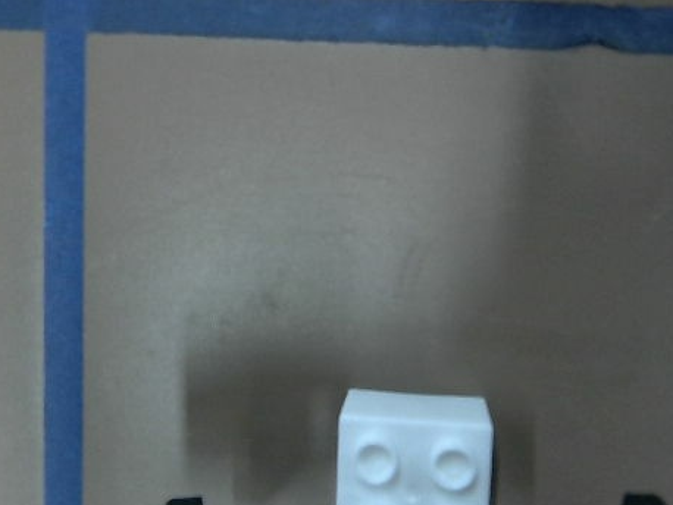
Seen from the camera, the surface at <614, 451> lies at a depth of 6 in.
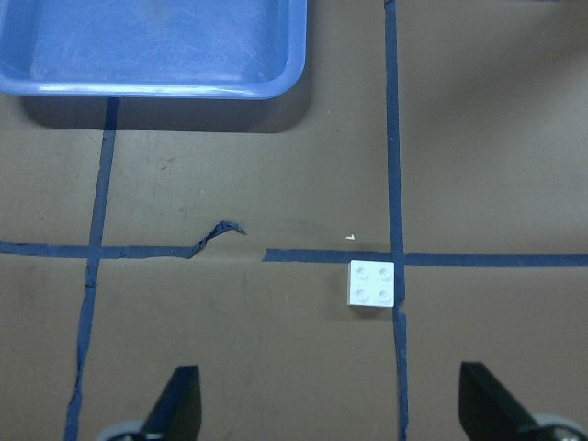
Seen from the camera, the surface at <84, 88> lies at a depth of 13 in.
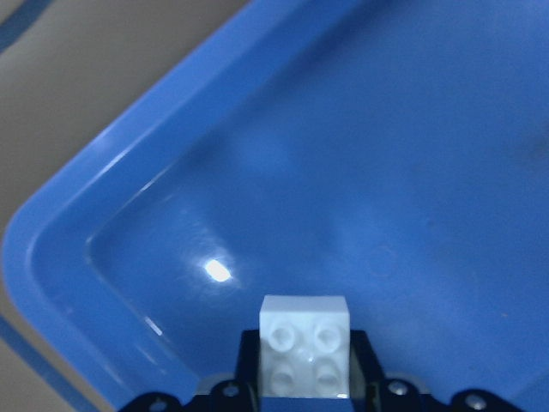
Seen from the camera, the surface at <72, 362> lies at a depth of 8 in.
